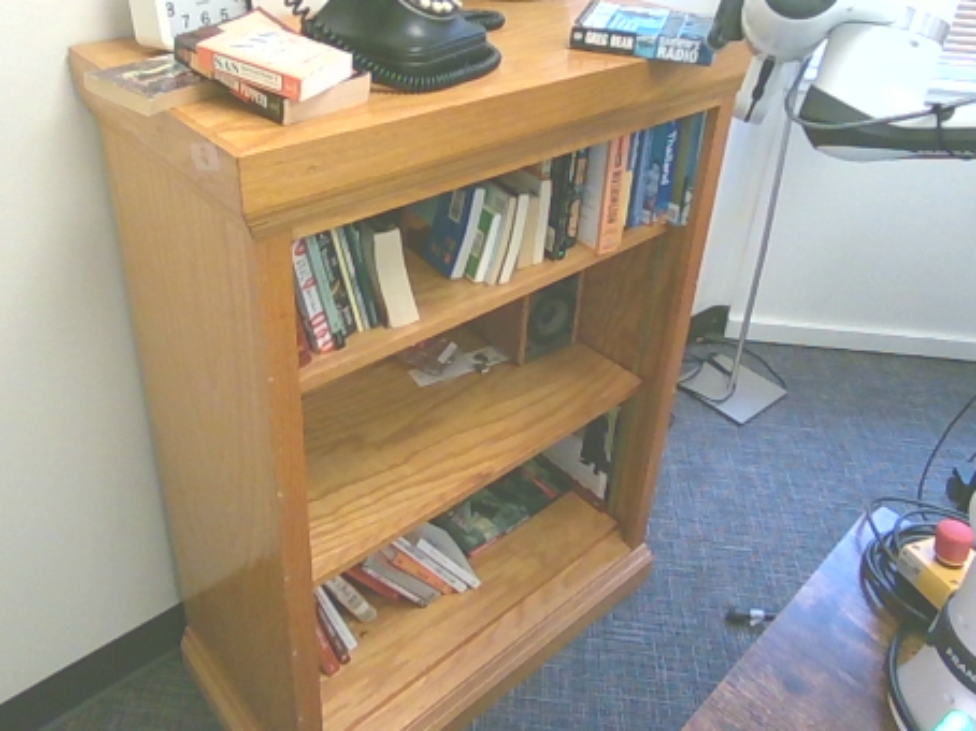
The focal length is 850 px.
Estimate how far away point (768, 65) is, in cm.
88.0
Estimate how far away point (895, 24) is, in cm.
72.9
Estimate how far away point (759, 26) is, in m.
0.770
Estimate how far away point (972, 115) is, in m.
0.672
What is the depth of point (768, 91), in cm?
89.8
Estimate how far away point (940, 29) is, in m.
0.730
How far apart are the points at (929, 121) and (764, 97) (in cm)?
21.7
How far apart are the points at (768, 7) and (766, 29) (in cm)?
2.9
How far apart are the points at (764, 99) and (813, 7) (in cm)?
19.0
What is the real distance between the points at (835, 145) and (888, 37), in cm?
9.9
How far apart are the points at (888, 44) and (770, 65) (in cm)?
15.6
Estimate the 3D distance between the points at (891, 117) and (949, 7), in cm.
10.7
